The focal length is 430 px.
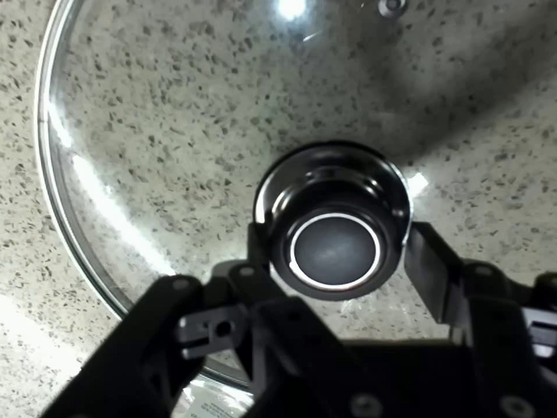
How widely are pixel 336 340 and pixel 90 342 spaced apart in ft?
0.754

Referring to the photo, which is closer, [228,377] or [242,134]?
[242,134]

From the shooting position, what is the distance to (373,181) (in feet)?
0.532

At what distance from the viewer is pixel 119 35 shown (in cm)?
18.3

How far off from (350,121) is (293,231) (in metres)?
0.064

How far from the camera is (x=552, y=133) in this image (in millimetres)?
181

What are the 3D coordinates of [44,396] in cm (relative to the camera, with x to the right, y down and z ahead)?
(-16.6, 13.3, 29.6)

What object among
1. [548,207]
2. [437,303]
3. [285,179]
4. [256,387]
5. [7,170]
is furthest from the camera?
[7,170]

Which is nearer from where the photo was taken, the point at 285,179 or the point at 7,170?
the point at 285,179

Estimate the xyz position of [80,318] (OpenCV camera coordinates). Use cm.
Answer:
(-12.3, 6.8, 26.0)

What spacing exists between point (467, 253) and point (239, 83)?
0.442 feet

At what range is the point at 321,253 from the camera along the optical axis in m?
0.156

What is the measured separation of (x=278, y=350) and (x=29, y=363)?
0.876 feet

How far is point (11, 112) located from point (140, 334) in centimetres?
16.8

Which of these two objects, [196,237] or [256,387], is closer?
[256,387]

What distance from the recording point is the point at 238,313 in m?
0.116

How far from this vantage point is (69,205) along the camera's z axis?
224 mm

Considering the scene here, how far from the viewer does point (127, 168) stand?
211mm

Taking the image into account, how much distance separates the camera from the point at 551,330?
11.7cm

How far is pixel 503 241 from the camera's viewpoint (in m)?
0.204

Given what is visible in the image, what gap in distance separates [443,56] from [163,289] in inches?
5.53

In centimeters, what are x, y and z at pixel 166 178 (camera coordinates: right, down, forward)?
(-5.6, -1.5, 21.1)

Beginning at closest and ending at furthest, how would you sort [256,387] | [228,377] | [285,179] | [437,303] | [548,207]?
1. [256,387]
2. [437,303]
3. [285,179]
4. [548,207]
5. [228,377]
